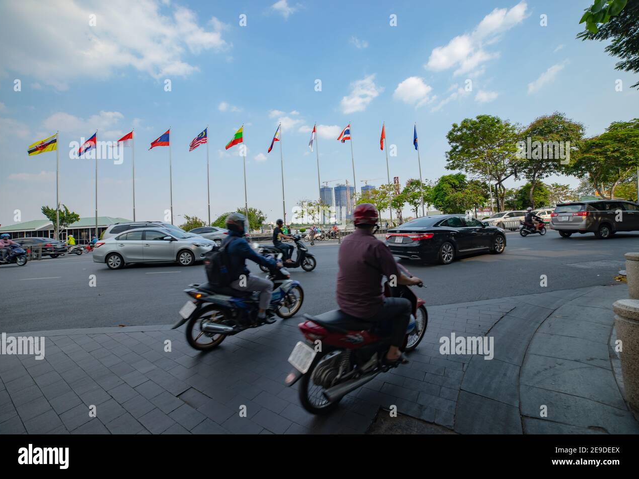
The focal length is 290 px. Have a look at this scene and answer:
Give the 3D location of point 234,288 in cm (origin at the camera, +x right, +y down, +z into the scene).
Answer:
(-115, 67, 398)

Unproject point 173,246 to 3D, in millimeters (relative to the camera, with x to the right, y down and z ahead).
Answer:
(-5732, 262, 11439)

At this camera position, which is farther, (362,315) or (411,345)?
(411,345)

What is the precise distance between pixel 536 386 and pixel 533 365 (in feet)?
1.52

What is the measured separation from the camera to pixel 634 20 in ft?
23.2

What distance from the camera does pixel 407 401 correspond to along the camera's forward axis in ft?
8.54

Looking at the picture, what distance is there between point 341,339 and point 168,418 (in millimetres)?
1612

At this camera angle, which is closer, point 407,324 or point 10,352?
point 407,324

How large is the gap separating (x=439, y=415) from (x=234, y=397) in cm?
182

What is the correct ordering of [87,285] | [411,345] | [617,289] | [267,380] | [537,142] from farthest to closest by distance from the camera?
[537,142]
[87,285]
[617,289]
[411,345]
[267,380]

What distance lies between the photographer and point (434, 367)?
3.18 meters

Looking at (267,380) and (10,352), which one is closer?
(267,380)

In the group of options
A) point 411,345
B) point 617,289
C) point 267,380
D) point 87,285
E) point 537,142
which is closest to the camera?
point 267,380

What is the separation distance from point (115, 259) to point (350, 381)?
11.9 m

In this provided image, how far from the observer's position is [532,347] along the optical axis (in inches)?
139

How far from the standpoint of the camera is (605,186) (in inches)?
1910

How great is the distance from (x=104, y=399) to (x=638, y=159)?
4495 centimetres

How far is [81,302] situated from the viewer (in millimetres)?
6331

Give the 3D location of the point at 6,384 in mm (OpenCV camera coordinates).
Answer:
(-3323, 1533, 3094)

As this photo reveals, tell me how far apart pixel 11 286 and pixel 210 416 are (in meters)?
9.93

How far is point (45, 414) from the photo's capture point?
258 centimetres

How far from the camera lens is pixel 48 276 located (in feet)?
32.9

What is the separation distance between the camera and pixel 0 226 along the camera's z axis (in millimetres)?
52325
